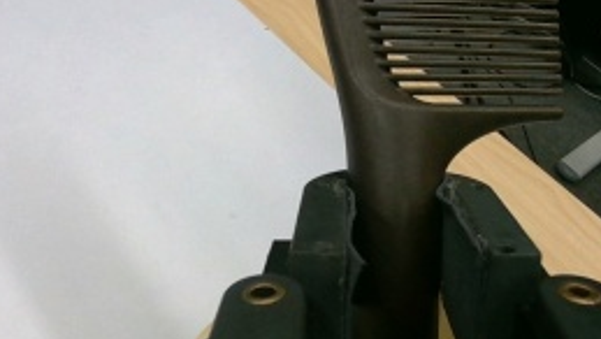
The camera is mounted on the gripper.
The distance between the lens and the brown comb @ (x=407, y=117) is 82 mm.
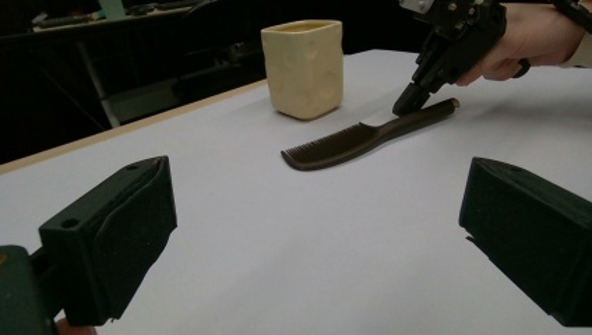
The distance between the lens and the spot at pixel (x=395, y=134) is 337 mm.
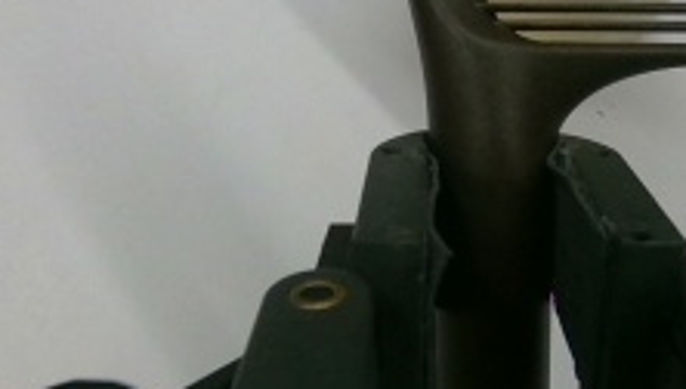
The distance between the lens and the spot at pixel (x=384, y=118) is 235 mm.
